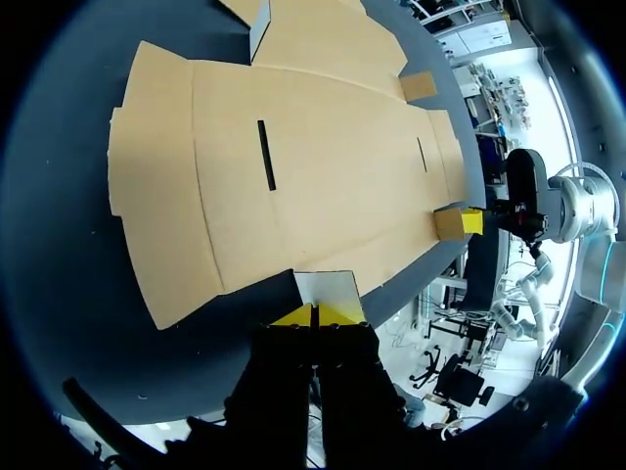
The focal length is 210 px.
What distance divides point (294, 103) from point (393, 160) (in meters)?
0.106

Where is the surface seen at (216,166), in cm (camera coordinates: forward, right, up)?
(9.5, -5.1, 3.2)

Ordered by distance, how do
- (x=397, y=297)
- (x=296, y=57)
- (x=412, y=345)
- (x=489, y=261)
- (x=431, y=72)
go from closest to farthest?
(x=296, y=57), (x=397, y=297), (x=431, y=72), (x=489, y=261), (x=412, y=345)

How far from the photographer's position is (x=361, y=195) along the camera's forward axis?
0.496 feet

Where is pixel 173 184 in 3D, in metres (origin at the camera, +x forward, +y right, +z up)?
(0.082, -0.069, 0.022)

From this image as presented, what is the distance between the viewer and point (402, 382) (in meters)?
1.775

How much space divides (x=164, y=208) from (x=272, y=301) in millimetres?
78

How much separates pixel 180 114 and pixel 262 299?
114mm

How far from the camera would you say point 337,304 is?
0.344ft

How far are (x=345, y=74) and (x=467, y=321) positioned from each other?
7.597ft

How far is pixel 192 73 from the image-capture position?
0.079 m

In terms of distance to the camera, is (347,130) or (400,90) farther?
(400,90)

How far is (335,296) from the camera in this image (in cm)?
10.6

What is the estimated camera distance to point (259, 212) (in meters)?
0.109

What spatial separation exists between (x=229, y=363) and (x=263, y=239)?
8.0 centimetres

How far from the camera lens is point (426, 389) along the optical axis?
202.1 cm

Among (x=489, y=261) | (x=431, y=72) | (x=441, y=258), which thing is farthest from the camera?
(x=489, y=261)

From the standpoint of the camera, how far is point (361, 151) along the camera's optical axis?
15.2cm

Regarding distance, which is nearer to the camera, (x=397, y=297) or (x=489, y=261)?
(x=397, y=297)

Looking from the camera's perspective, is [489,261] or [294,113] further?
[489,261]

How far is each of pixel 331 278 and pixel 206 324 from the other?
0.242 feet

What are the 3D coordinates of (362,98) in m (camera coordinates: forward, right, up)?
(0.155, 0.043, 0.118)

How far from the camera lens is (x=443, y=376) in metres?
1.693
